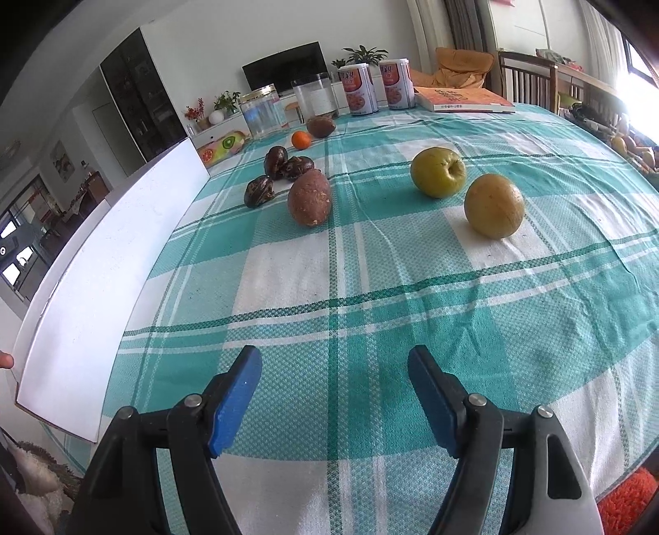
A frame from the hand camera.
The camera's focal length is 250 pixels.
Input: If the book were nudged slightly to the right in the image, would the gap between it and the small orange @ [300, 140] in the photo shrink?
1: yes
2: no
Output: 2
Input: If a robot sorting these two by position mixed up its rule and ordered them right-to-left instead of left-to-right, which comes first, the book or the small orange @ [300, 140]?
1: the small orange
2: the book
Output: 2
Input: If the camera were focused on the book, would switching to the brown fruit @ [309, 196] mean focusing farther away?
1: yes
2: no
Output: 2
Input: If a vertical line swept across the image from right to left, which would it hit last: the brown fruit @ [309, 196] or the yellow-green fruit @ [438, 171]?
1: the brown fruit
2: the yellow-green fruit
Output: 1
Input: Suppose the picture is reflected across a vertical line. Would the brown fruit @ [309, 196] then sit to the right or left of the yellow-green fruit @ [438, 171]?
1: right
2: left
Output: 1
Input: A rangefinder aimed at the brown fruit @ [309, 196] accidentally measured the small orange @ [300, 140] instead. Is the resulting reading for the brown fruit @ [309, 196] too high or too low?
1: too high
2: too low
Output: 1
